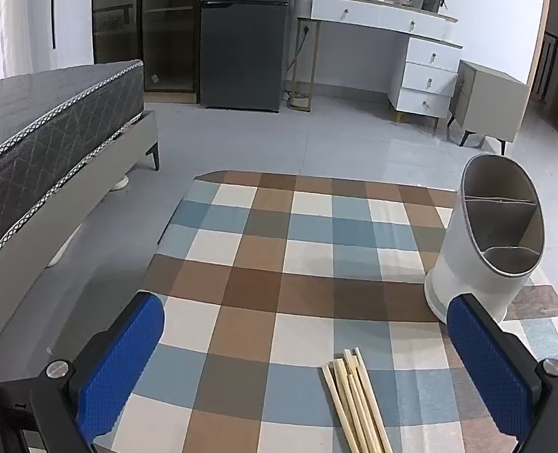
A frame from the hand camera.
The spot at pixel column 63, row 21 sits 164 centimetres from the camera.
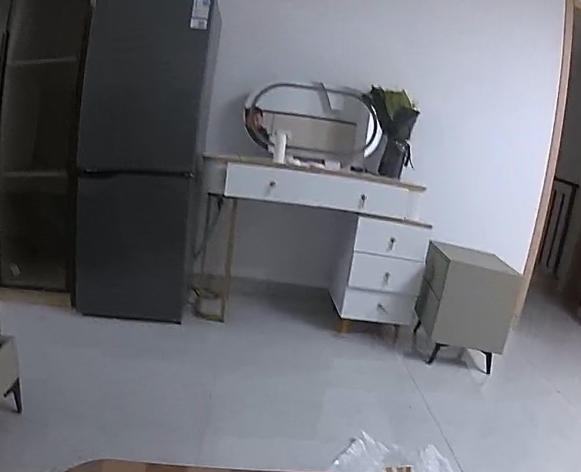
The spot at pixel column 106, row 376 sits 147 centimetres from the camera.
